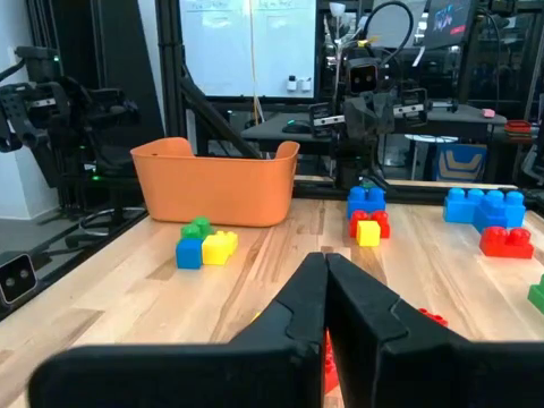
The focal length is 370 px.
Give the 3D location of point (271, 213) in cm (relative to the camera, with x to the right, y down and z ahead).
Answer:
(0.0, 1.6, 61.1)

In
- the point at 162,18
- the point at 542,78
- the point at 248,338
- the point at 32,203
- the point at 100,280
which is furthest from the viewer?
the point at 542,78

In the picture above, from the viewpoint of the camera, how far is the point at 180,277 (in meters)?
0.472

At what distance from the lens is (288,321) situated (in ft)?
0.213

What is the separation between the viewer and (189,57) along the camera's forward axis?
3.266 m

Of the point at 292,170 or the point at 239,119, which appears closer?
the point at 292,170

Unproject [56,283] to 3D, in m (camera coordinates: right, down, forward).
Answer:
(-0.260, 0.097, 0.457)

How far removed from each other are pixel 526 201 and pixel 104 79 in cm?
249.7

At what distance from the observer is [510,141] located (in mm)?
2093

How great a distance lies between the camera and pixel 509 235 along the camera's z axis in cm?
51.1

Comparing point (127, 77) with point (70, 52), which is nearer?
point (70, 52)

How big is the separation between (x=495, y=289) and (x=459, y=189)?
0.252 metres

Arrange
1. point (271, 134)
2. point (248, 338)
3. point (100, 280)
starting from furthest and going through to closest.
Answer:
point (271, 134) > point (100, 280) > point (248, 338)

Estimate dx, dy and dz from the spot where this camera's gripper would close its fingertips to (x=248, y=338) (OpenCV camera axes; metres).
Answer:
(-0.021, 0.003, -0.049)

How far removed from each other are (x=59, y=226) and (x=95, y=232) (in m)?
0.463

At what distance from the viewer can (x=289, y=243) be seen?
56.4 cm

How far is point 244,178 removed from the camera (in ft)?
1.902

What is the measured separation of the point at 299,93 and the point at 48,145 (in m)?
2.625

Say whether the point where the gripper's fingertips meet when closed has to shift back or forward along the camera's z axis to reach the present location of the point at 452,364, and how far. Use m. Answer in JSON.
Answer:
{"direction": "back", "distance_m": 0.072}

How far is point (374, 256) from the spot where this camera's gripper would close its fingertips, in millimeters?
437

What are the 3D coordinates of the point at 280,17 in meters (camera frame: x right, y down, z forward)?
(0.074, -1.542, 3.029)

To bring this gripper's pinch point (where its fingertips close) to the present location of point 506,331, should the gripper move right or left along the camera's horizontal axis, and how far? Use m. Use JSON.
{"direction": "right", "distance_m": 0.224}

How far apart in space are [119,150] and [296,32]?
8.196 feet

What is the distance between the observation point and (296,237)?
58.7 cm

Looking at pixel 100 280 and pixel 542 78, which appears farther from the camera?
pixel 542 78

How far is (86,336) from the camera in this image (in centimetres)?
36.7

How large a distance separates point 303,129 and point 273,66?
2208 mm
